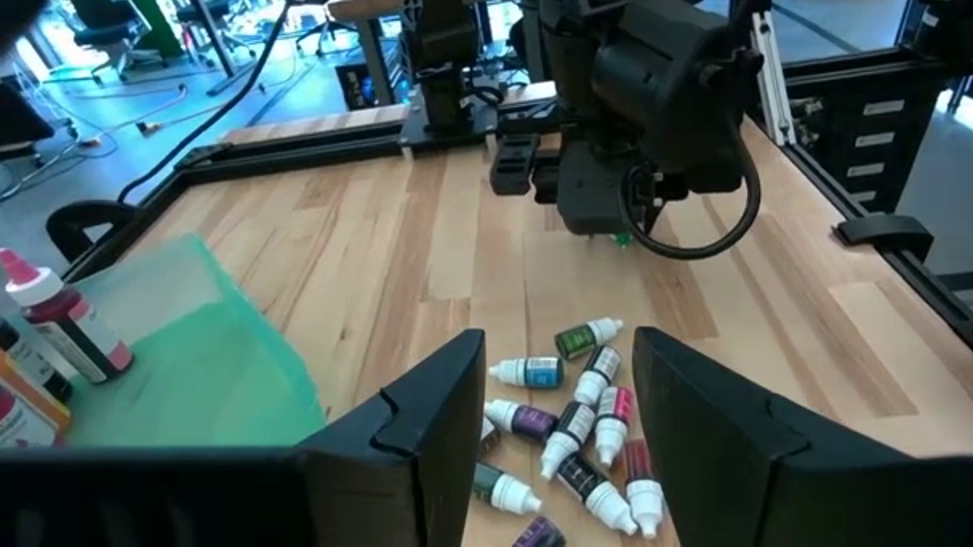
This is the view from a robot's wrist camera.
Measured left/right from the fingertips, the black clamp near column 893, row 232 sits 28.2 cm to the right.
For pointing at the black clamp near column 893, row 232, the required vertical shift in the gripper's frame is down.
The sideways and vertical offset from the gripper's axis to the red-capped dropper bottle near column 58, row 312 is 33.7 cm to the left and 10.2 cm down.
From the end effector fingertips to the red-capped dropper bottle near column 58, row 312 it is 42.3 cm.
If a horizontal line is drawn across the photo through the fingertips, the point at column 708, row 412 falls below it.
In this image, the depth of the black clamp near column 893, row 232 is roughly 39.8 cm.
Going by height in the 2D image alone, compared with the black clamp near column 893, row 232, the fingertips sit lower.
